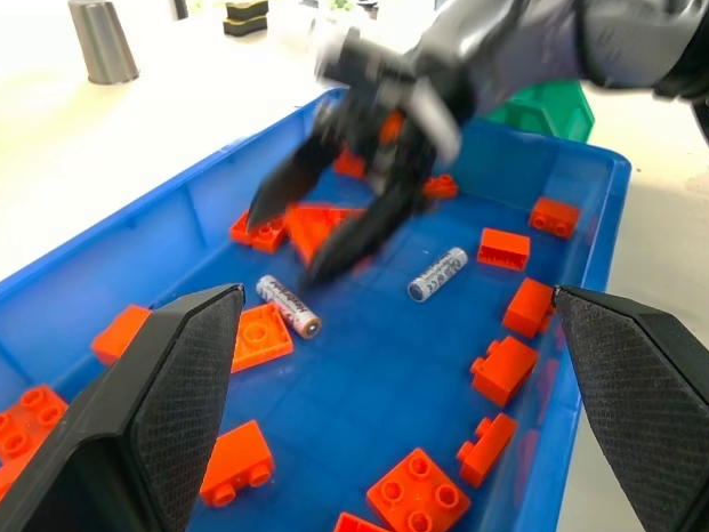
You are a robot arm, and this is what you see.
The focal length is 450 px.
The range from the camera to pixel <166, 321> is 2.9 in.
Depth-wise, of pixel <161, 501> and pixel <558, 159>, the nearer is pixel <161, 501>.
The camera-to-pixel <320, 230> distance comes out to 11.1 in.
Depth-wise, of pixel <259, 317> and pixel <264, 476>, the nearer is pixel <264, 476>.
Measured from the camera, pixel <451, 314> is 9.9 in away.
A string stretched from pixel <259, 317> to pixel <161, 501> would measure 6.9 in.
